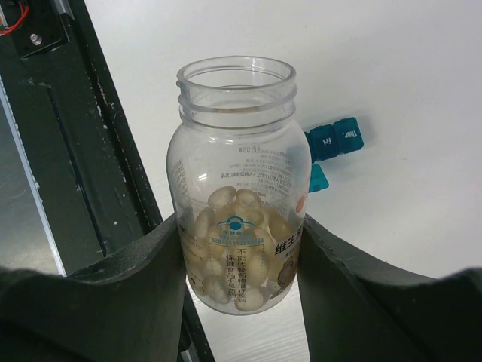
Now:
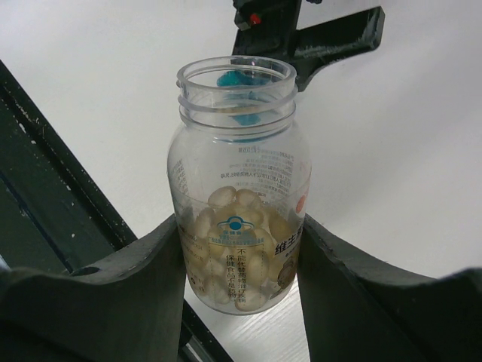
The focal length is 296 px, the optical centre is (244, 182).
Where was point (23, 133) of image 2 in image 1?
[99, 115]
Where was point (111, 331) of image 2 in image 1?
on the gripper
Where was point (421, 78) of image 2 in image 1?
[467, 195]
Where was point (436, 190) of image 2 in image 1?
hidden
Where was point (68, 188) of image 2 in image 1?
[124, 179]
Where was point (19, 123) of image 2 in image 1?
[97, 105]
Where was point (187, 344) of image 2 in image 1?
[186, 350]
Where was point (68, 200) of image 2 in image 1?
[121, 190]
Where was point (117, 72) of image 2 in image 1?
hidden
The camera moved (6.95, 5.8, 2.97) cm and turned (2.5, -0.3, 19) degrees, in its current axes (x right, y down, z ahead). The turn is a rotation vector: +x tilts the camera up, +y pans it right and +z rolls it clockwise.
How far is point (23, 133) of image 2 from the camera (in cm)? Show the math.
In image 1: (99, 115)
Lens distortion: small
Without the rotation = (99, 115) rotated by (-2.5, 0.3, -19) degrees = (90, 178)
Disparity in x = 90 − 23 = 67 px
Pixels from centre = 90 − 244 = -154 px
Depth = (focal length × move right − pixels from centre × move ahead) / disparity = (296 × 6.95 − (-154) × 2.97) / 67 = (2057.2 − (-457.38)) / 67 = 2514.58 / 67 = 37.5 cm
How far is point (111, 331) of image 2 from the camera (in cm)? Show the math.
In image 1: it moves with the camera, so can't triangulate
Depth by eye ≈ 6.4 cm
